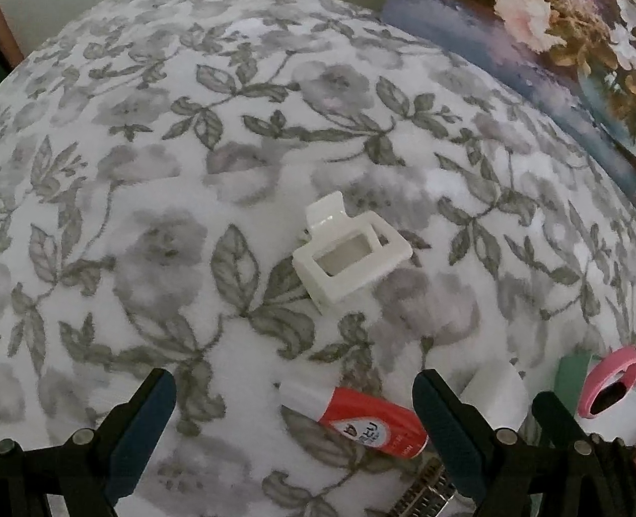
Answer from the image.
Question: How far does the spot at (360, 510) sit from the spot at (386, 439)? [mm] Reply in plain English.
Answer: Roughly 52 mm in a straight line.

Question: Nearer to camera: the spot at (386, 439), or the spot at (439, 57)? Reply in plain English.
Answer: The spot at (386, 439) is in front.

Question: Estimate the camera's range to the spot at (161, 350). [mm] Reply in plain English.
Answer: It's roughly 142 mm from the lens.

Question: Estimate depth: the spot at (243, 26). [mm] Reply in plain English.
Answer: Roughly 250 mm from the viewpoint.

